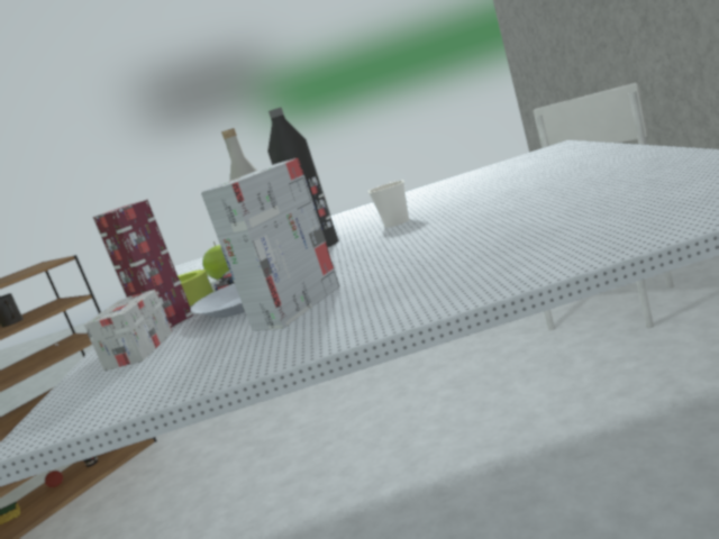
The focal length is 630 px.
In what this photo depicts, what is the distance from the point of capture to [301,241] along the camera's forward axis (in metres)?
0.96

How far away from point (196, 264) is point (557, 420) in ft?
3.88

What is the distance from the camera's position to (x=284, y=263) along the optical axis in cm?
91.9

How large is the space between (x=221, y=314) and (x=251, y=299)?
16.0cm

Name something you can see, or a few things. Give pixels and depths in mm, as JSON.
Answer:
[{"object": "cup", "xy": [391, 203], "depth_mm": 1345}, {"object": "box", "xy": [272, 244], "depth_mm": 901}]

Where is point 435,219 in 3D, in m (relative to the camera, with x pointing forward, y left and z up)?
(1.303, -0.157, 0.104)

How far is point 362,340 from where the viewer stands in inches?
29.78

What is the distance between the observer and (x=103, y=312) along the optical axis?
99.4 centimetres

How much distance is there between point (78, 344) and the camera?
254.5cm

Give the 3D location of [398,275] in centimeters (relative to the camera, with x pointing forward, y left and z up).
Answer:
(98.2, -6.1, -1.0)

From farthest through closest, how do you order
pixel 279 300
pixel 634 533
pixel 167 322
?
pixel 634 533 → pixel 167 322 → pixel 279 300

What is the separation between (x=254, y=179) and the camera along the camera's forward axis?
0.89m

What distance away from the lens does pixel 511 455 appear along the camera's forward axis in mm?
1844

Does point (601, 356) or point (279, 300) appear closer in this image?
point (279, 300)

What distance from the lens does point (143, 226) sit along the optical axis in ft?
3.54

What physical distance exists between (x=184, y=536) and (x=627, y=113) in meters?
2.21

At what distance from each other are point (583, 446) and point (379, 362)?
1263 millimetres

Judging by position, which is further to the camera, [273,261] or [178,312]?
[178,312]
